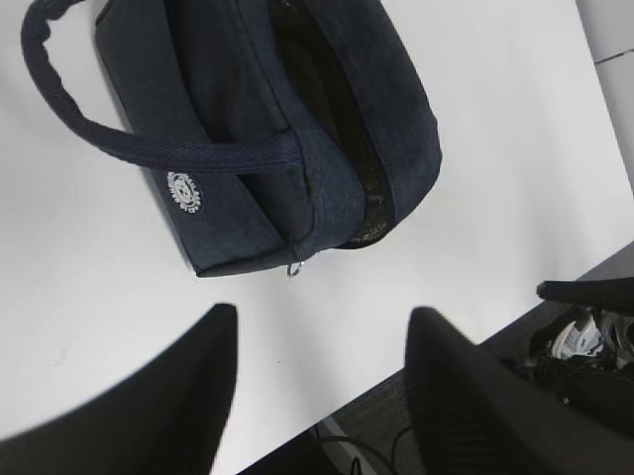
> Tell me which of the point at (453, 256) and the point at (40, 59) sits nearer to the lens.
The point at (40, 59) is the nearer one.
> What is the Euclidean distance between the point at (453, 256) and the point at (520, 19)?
Estimated: 0.322 m.
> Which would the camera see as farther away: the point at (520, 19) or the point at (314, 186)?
I'd go with the point at (520, 19).
